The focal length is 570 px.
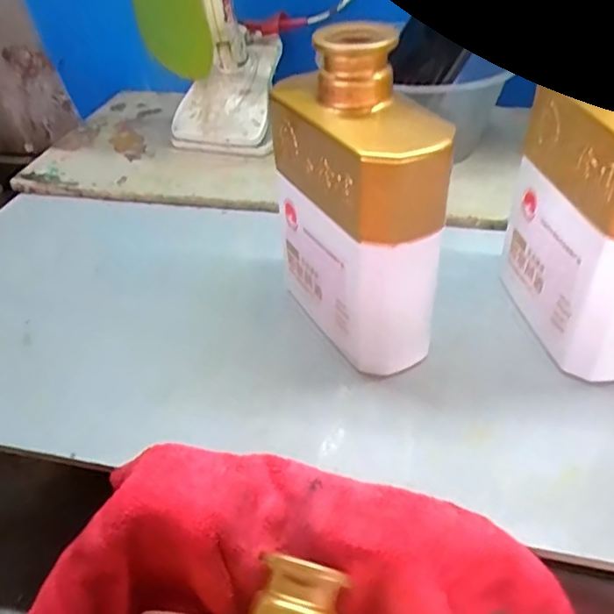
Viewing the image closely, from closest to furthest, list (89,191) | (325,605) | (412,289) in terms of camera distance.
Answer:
1. (325,605)
2. (412,289)
3. (89,191)

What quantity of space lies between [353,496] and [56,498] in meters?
0.27

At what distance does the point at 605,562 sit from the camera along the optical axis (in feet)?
0.81

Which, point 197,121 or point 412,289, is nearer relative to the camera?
point 412,289

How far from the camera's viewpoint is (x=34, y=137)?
68.2cm

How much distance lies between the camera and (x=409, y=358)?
0.32 metres

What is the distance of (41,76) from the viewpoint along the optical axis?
63.9 centimetres

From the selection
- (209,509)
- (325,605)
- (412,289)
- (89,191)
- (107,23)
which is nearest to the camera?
(325,605)

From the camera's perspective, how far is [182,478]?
0.25 m

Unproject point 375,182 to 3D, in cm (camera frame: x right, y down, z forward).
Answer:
(2.9, -5.3, 24.3)

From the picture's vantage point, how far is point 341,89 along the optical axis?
25.8 centimetres

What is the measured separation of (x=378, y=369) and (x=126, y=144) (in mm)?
340

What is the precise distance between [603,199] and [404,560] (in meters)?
0.18

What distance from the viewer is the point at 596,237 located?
267 mm

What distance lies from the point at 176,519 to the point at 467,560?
0.12 m

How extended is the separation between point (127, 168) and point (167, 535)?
1.114 feet

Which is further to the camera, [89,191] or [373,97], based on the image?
[89,191]

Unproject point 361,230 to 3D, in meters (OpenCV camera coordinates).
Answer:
(0.025, -0.035, 0.260)

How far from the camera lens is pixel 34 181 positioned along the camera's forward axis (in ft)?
1.58

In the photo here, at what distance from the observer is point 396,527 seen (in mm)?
227

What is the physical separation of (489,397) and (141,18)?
1.174 ft

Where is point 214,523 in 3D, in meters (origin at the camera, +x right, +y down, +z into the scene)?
(-0.039, 0.092, 0.242)

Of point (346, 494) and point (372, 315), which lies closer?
point (346, 494)
